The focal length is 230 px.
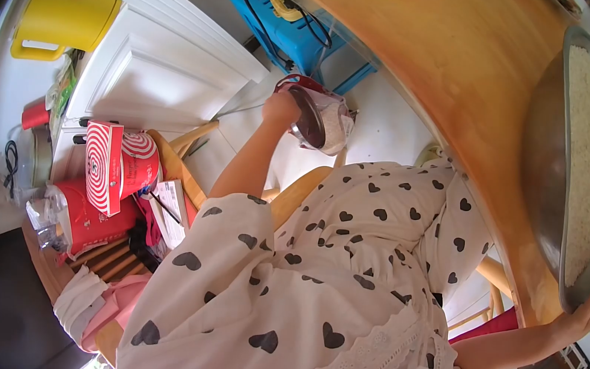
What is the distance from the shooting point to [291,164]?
3.177 ft

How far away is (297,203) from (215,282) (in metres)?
0.411

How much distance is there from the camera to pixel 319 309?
0.166 metres

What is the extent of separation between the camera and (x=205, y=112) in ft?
2.890

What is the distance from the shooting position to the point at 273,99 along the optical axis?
0.427 metres

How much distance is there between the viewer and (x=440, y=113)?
174 mm

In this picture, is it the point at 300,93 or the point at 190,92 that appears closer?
the point at 300,93

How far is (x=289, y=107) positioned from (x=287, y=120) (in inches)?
1.31

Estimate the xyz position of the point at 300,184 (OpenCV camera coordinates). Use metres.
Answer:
(0.013, 0.000, 0.557)

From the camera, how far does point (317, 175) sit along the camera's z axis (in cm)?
56.4

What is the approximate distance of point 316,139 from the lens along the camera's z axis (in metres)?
0.573

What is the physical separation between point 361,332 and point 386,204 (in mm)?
257

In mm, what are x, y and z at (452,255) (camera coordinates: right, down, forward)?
(269, 118, 308)

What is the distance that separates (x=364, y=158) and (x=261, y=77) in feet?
1.876

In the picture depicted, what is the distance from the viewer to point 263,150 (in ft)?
1.170

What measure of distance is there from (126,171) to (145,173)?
0.290 feet

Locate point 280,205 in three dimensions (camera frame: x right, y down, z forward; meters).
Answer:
(-0.036, 0.052, 0.570)

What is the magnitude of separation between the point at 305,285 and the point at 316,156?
2.587 ft

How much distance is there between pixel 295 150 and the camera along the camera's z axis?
0.963 meters
